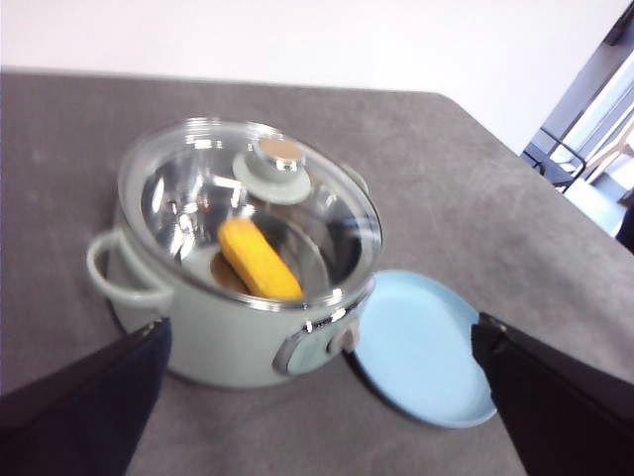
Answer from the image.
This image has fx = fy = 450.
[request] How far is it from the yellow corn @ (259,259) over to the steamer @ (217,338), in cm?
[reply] It's about 11.1 cm.
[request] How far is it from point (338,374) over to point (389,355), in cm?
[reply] It's about 6.8 cm.
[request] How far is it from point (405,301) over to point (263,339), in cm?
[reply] It's about 26.9 cm.
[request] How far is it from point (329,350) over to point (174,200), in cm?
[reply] It's about 20.2 cm.
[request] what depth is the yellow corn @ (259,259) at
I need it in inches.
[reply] Somewhere near 17.4 in.
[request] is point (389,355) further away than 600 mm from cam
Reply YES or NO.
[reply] NO
